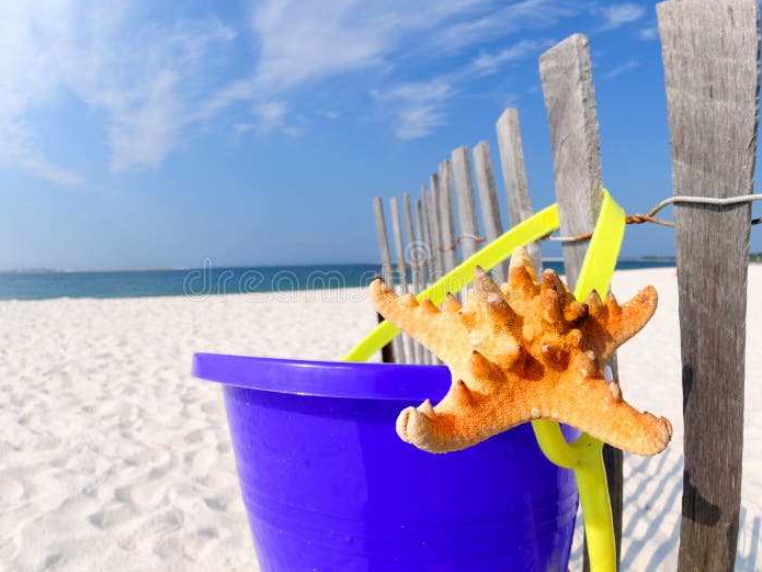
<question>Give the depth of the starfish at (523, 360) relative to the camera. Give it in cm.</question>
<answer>roughly 33.4 centimeters</answer>
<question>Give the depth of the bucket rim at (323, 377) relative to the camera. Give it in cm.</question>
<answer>roughly 40.9 centimeters</answer>
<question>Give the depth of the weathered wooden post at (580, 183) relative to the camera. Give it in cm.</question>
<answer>roughly 56.9 centimeters</answer>
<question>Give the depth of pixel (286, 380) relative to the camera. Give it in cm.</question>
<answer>roughly 42.1 centimeters</answer>
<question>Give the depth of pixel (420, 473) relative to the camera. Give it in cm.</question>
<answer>roughly 42.4 centimeters</answer>
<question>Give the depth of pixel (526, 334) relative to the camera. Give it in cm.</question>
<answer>roughly 34.2 centimeters</answer>
